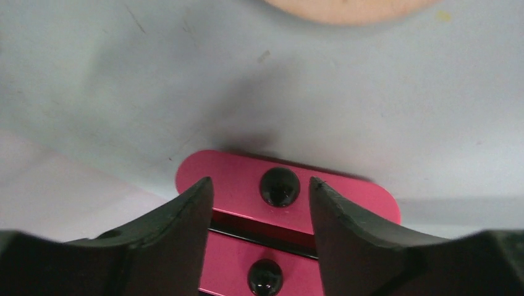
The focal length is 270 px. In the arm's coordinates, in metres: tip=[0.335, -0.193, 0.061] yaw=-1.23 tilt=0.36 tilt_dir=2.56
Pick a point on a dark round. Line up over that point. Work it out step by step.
Dark round: at (264, 277)
Going straight down, the gripper lands at: (281, 112)
Error right in the picture ≈ 0.015 m, ignoring height (the point only appears left of the landing spot because of the viewpoint)
Error up in the picture ≈ -0.095 m
Picture right, in the arm's axes = (cos(yaw), sin(yaw)) = (cos(-1.23), sin(-1.23)) = (0.334, -0.942)
Picture up, in the arm's axes = (-sin(yaw), cos(yaw)) = (0.942, 0.334)
Move = error right × picture right + error up × picture up = 0.015 × (0.334, -0.942) + (-0.095) × (0.942, 0.334) = (-0.084, -0.046) m
New position = tip + move = (0.335, -0.193) + (-0.084, -0.046) = (0.251, -0.239) m
Distance to move = √((-0.084)² + (-0.046)²) = 0.096 m
Lined up before the move (within 0.02 m)? 0.096 ≥ 0.02, so no
